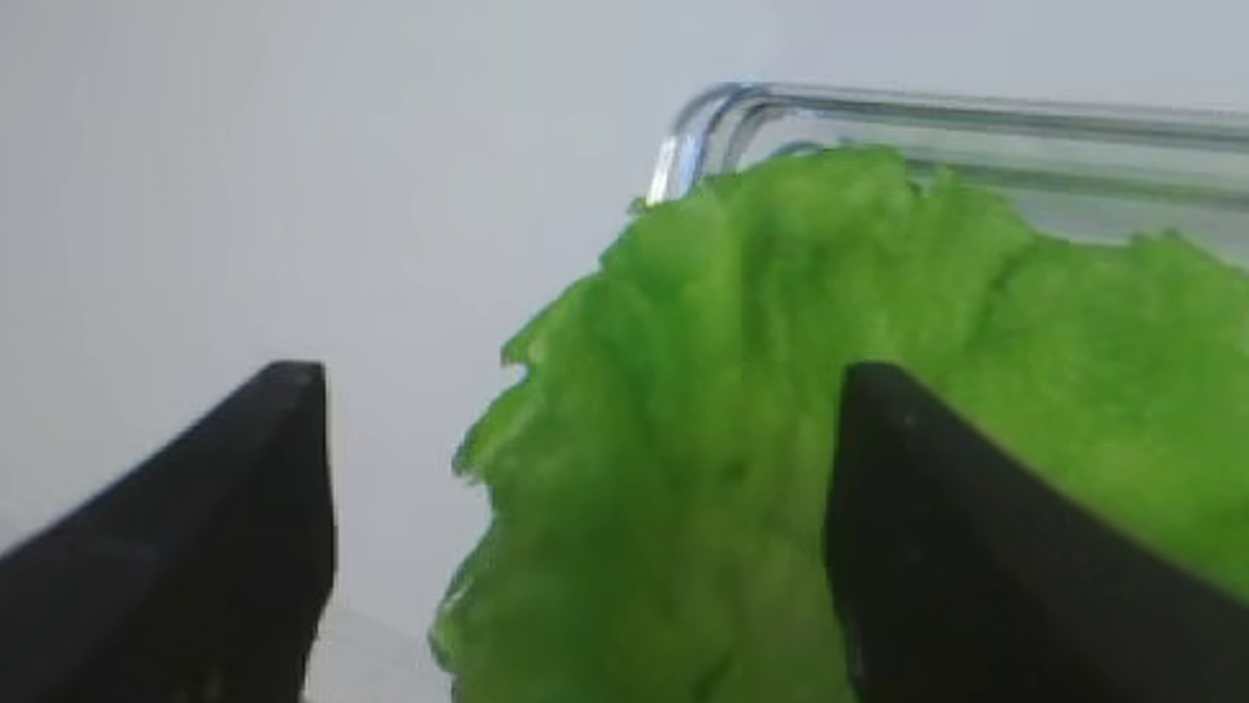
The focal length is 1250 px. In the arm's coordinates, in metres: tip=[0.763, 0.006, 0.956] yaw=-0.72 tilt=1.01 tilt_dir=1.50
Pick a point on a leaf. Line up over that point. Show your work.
Leaf: at (752, 419)
Where the gripper would land: (1080, 544)
Gap right in the picture ≈ -0.008 m
Gap up in the picture ≈ 0.010 m
Picture right, in the arm's axes = (cos(yaw), sin(yaw)) = (cos(-0.72), sin(-0.72)) = (0.752, -0.659)
Picture up, in the arm's axes = (-sin(yaw), cos(yaw)) = (0.659, 0.752)
Move = gap right * picture right + gap up * picture up = -0.008 * (0.752, -0.659) + 0.010 * (0.659, 0.752) = (0.001, 0.013) m
Target = tip + move = (0.763, 0.006) + (0.001, 0.013) = (0.764, 0.019) m
Length of the move = sqrt(0.001^2 + 0.013^2) = 0.013 m
Lined up before moving (within 0.02 m)? 0.013 < 0.02, so yes
